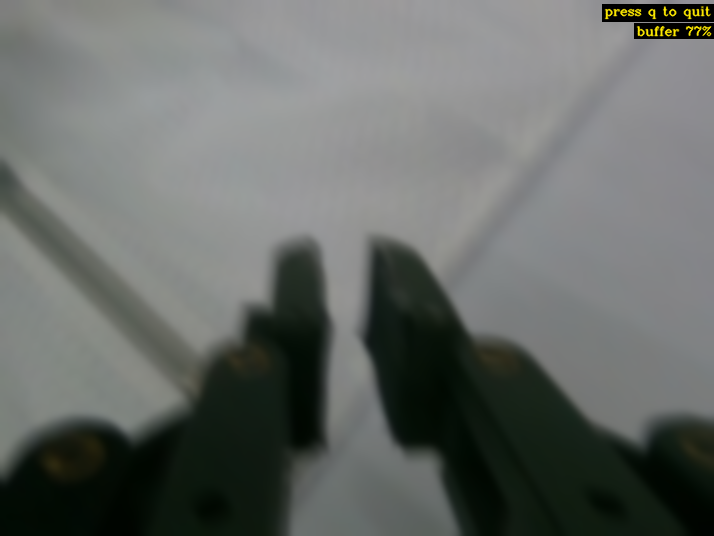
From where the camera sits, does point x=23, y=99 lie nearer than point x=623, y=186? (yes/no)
No.
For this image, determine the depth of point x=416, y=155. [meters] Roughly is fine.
0.19 m.
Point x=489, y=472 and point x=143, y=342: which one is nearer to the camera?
Point x=489, y=472.
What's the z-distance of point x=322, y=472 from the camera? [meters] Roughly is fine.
0.14 m.
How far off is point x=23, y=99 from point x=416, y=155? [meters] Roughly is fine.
0.21 m.
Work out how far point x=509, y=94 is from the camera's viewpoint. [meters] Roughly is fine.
0.19 m.
